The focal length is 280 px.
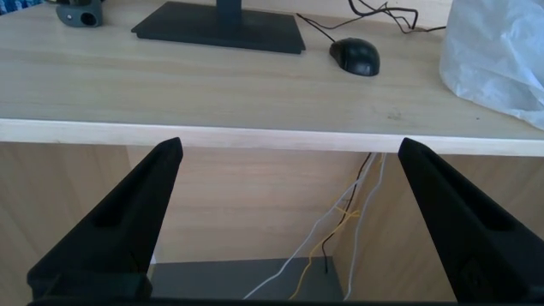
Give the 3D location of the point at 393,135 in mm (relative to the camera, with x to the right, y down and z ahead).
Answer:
(102, -14, 233)

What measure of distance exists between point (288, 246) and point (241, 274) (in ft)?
0.672

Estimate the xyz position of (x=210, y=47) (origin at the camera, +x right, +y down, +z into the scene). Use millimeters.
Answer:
(-80, -136, 359)

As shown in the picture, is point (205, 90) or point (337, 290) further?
point (337, 290)

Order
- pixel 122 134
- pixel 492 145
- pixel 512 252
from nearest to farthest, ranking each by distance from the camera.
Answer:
1. pixel 512 252
2. pixel 122 134
3. pixel 492 145

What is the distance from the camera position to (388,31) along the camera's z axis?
0.551 m

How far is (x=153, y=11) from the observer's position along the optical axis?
0.461m

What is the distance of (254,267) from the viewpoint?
105.3 cm

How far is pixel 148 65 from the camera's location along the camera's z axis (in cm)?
29.3

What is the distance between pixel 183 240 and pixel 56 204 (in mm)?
572

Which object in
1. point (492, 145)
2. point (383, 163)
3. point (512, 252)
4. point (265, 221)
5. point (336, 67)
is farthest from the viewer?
point (265, 221)

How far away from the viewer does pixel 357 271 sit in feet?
3.117

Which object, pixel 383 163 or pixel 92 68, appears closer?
pixel 92 68

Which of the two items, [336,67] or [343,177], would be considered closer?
[336,67]

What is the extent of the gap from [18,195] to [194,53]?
30.9 cm

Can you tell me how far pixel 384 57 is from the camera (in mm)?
406

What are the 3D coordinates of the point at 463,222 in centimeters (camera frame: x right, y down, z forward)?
(6.0, 2.2, 8.5)

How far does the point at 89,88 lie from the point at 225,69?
0.131 meters

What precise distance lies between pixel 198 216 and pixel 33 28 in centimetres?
67.4

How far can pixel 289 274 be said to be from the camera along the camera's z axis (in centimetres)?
105.4

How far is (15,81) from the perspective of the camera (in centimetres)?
23.3

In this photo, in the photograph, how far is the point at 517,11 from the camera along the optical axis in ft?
0.901

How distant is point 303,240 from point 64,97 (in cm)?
95.6
